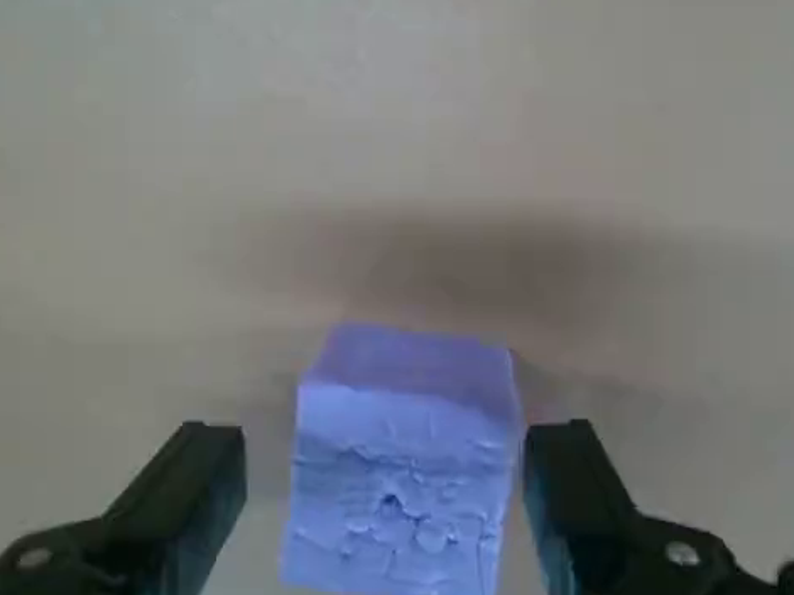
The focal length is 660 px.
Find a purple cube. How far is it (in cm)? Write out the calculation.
Position in the image: (401, 494)
Endpoints: (295, 451), (512, 480)
Span in pixels = √((512 − 295)² + (480 − 451)²) = 219 px
Physical span ≈ 5.7 cm
Distance from the camera = focal length × physical span / span in pixels = 660 × 5.7 / 219 = 17.2 cm
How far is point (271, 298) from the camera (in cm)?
22.5
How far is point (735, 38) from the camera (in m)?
0.211
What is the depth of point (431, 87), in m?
0.214
